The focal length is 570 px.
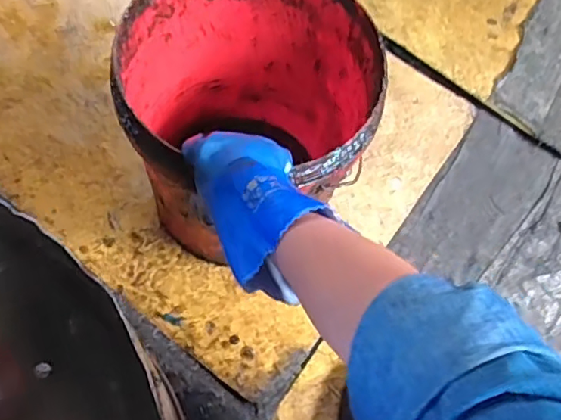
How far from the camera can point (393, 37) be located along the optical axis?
105.5 cm

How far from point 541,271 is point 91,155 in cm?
73.8

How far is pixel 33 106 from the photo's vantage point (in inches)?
37.20

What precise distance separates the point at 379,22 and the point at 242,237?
74.1cm

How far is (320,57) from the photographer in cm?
78.6

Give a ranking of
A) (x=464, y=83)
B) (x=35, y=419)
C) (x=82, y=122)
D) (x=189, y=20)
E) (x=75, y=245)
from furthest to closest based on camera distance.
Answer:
(x=464, y=83) → (x=82, y=122) → (x=75, y=245) → (x=189, y=20) → (x=35, y=419)

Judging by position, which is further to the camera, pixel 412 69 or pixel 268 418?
pixel 412 69

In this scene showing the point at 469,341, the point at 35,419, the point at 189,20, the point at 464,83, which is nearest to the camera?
the point at 469,341

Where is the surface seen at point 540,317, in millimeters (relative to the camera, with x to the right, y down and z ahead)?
(393, 162, 861)

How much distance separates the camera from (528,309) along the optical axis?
0.87m

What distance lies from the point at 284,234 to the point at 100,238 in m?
0.50

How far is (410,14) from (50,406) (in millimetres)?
930

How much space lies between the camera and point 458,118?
3.266 ft

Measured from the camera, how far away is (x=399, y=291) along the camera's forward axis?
31.7 centimetres

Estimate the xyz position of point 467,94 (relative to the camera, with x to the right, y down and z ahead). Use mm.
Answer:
(334, -207, 1010)

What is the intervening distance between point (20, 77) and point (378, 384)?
892 mm

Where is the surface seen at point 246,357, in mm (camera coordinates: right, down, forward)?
(-48, 206, 798)

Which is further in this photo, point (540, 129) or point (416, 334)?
point (540, 129)

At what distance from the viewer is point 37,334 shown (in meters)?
0.48

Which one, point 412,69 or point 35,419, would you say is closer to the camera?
point 35,419

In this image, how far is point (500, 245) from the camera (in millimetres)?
908

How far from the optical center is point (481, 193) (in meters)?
0.95

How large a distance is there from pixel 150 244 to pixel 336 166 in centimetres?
37.8
